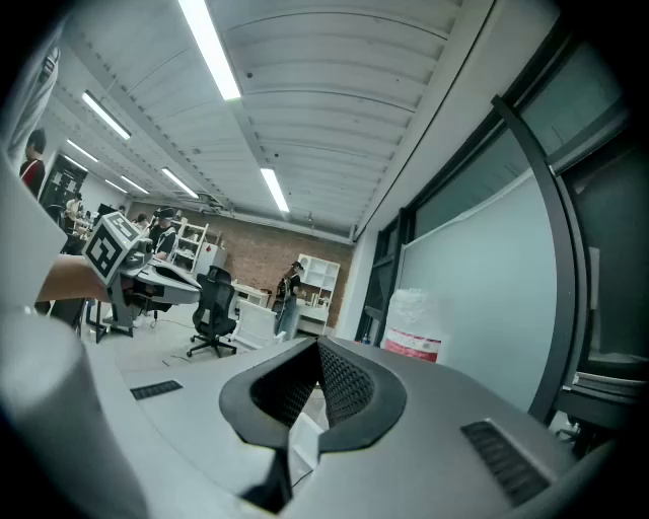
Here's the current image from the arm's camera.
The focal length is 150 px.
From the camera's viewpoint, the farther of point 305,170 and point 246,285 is point 246,285.
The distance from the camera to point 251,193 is 3.29 m.
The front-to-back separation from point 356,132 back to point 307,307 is 2.13 m.
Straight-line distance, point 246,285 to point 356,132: 4.10 m.
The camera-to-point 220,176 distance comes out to 2.81 m.
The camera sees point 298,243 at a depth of 4.15 m.
